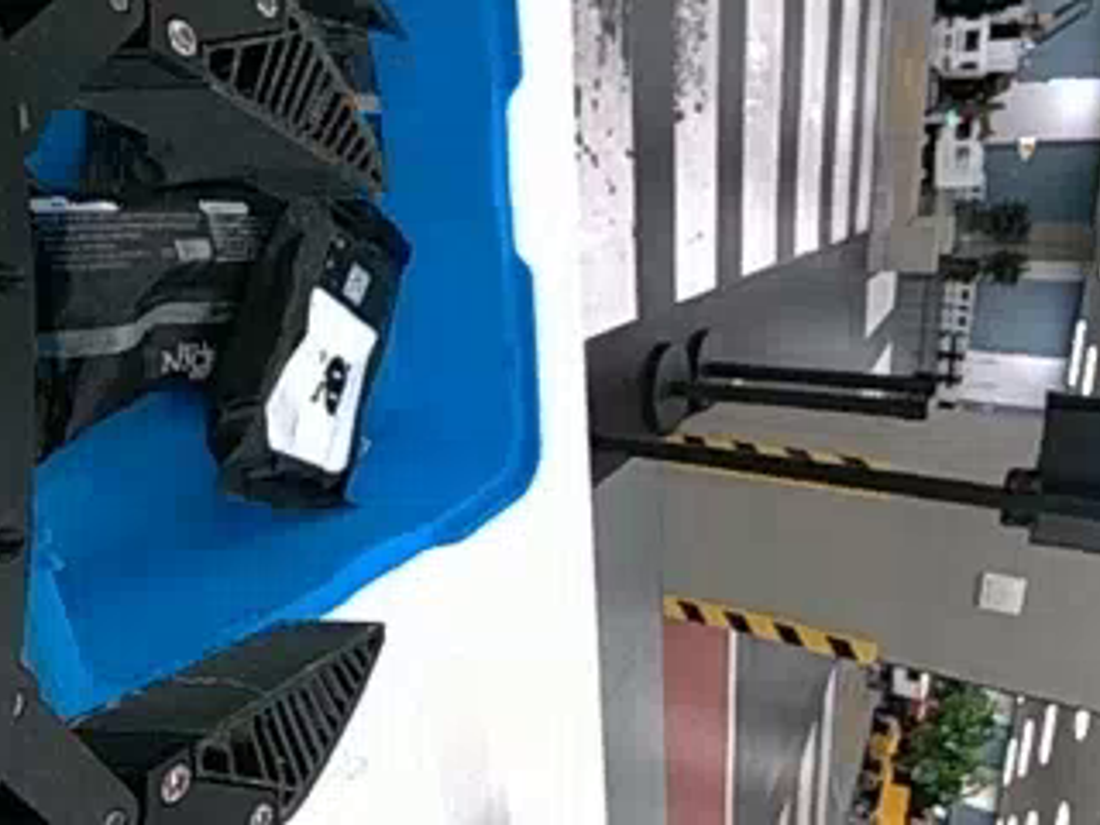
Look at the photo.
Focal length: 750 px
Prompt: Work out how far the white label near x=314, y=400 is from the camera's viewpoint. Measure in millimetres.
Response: 301 mm

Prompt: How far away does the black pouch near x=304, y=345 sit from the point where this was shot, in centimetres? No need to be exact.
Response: 29 cm

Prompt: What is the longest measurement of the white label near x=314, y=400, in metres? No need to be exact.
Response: 0.07 m

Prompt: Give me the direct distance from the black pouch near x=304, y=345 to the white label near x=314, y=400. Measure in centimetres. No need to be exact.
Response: 2 cm

